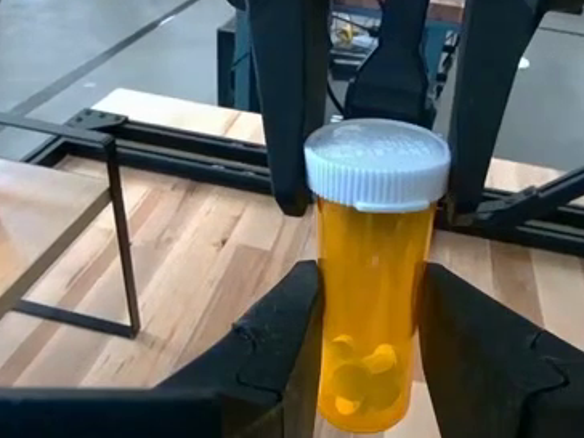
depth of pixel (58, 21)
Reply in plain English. I'd say 3.29 metres.
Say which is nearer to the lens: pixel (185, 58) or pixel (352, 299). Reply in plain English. Pixel (352, 299) is closer.
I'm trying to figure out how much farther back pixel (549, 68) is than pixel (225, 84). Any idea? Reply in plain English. 1.24 metres more distance.
